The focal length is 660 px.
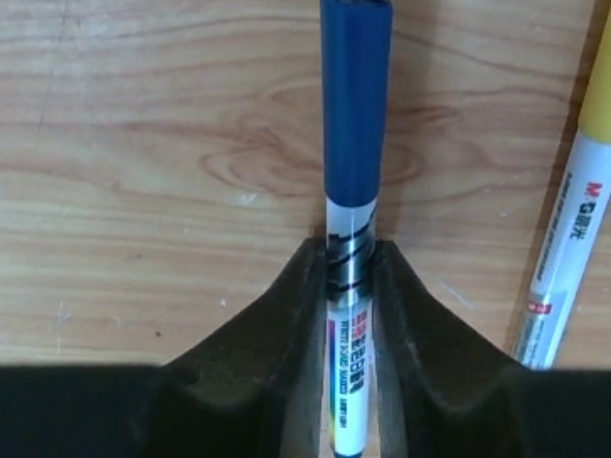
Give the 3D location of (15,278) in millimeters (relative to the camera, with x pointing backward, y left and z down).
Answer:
(-159, 67, 11)

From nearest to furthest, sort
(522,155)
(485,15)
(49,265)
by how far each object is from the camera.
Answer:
(485,15) < (522,155) < (49,265)

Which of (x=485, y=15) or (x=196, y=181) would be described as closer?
(x=485, y=15)

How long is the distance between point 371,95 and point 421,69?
0.059 feet

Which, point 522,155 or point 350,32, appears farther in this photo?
point 522,155

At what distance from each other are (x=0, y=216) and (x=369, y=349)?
0.09 m

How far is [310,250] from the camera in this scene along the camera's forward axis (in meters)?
0.14

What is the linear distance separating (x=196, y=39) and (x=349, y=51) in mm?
31

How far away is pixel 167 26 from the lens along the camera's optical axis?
11.8 cm

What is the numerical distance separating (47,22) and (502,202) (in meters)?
0.10

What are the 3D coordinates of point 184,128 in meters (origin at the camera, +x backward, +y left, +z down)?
(-0.132, 0.024, -0.020)

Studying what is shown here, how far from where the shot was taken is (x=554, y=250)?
0.14 meters

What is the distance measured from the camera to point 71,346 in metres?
0.17

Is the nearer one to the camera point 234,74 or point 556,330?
point 234,74

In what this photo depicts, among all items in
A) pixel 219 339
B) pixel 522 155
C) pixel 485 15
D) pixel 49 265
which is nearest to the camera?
pixel 219 339

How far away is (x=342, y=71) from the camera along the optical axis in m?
0.11

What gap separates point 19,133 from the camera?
13.3 centimetres

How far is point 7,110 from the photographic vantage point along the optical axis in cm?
13.0

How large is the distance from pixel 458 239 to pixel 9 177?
9.9 cm

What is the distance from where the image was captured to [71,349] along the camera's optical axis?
0.577ft

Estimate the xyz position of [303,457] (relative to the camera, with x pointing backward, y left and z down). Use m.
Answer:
(-0.103, 0.000, 0.034)

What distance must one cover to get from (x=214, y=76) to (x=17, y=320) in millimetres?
86

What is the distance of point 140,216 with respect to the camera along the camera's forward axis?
147mm
